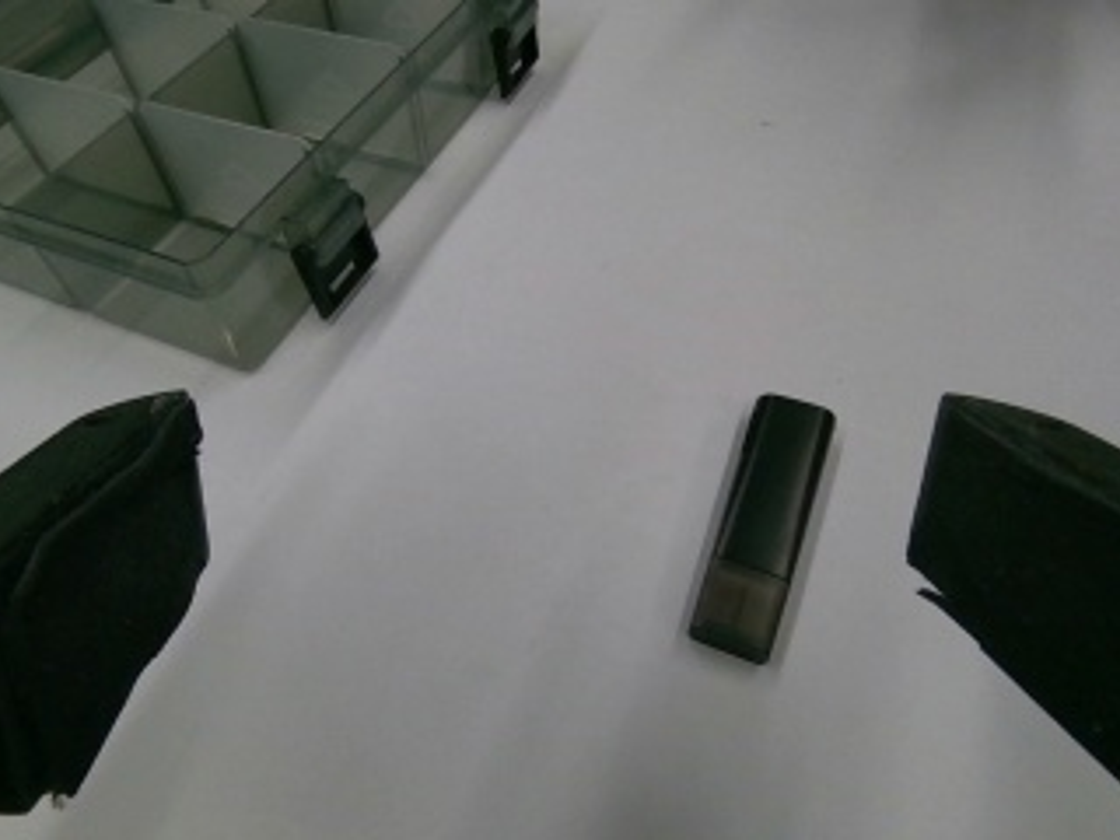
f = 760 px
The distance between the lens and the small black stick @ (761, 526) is 16.1cm.
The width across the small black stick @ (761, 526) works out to 1.7cm.
